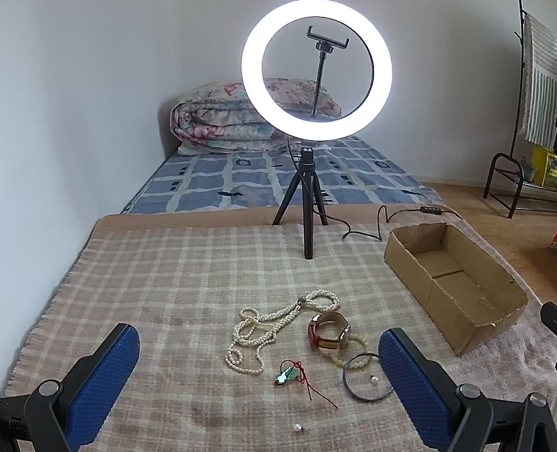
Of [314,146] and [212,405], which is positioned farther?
[314,146]

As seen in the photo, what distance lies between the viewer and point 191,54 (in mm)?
1414

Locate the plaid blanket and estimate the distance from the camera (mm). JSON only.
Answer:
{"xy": [171, 288], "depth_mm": 447}

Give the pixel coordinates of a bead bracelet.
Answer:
(351, 359)

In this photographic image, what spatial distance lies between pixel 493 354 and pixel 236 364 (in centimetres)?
38.7

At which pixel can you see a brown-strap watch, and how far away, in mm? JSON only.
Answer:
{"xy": [329, 331], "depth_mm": 381}

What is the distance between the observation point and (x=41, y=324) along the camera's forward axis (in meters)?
0.330

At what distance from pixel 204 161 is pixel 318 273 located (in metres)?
0.796

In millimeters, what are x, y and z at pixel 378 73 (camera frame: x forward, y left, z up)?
(429, -176, 265)

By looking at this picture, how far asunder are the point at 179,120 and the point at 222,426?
1138 mm

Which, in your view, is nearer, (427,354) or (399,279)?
(427,354)

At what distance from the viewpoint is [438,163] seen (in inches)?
73.77

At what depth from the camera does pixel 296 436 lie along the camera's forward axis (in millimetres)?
246

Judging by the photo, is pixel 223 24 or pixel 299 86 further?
pixel 223 24

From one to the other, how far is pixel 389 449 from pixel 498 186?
2496mm

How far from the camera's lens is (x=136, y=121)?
856mm

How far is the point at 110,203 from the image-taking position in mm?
684

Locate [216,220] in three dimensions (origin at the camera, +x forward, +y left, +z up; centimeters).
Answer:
(64.7, 14.0, 1.3)

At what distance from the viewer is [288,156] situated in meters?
1.192

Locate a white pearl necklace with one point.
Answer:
(265,330)

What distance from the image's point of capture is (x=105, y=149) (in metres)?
0.645

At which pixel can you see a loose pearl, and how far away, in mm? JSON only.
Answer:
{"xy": [296, 428], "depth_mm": 253}

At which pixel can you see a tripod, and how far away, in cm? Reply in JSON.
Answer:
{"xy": [309, 194], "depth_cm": 54.0}
